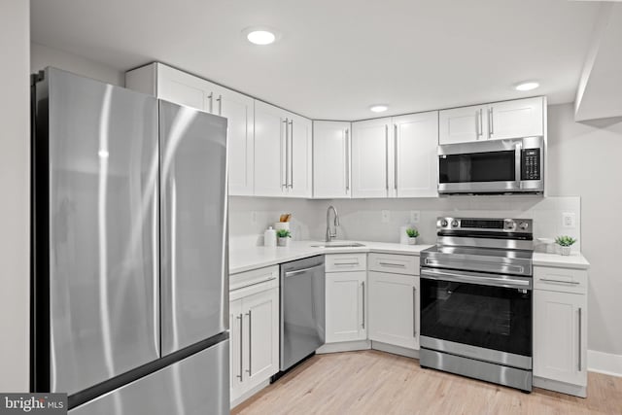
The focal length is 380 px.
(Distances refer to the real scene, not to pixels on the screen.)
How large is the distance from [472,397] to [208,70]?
2.85 metres

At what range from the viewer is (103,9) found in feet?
5.52

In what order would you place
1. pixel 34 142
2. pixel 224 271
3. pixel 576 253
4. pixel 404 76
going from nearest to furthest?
pixel 34 142 → pixel 224 271 → pixel 404 76 → pixel 576 253

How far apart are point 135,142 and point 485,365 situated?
111 inches

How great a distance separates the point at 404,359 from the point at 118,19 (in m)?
3.18

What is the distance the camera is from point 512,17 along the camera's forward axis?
174 cm

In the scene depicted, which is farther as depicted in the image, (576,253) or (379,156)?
(379,156)

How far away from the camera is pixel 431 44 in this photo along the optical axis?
2027mm

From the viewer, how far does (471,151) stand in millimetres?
3158

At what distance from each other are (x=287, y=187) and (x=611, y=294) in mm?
2825

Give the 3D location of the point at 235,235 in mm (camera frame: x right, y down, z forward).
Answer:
(-652, 244, 3268)

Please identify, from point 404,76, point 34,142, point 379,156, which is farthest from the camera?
point 379,156

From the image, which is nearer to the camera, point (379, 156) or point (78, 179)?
point (78, 179)

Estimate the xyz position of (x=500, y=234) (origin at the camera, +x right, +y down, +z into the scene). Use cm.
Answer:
(167, 24, 333)

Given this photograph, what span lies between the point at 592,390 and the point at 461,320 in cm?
101

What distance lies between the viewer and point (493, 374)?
9.21 ft

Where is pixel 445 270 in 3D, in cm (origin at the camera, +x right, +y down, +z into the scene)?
(107, 50, 301)

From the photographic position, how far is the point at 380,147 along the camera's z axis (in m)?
3.73

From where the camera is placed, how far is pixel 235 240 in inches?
129

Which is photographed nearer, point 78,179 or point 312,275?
point 78,179

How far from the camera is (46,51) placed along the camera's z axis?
2080mm

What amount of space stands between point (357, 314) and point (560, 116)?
8.01 feet

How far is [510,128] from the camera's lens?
3.08 meters
